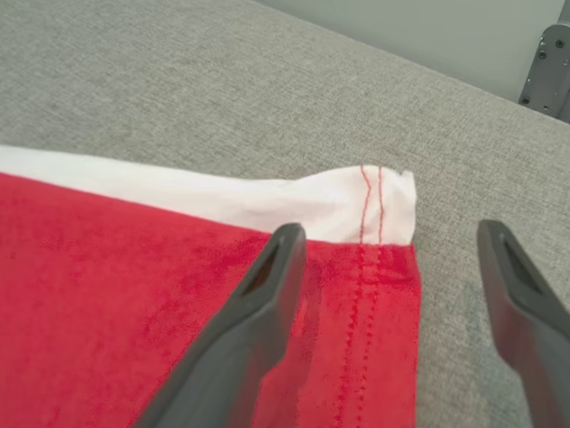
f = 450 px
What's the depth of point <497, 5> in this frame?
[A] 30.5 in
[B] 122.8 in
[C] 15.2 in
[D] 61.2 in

[C]

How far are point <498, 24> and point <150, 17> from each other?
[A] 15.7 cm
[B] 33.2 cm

[B]

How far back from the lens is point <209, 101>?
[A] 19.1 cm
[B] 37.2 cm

[A]

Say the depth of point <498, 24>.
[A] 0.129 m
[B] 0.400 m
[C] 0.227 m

[B]

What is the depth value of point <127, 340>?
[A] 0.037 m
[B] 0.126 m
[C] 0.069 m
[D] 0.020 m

[B]

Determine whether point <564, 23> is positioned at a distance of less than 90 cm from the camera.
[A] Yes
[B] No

[A]

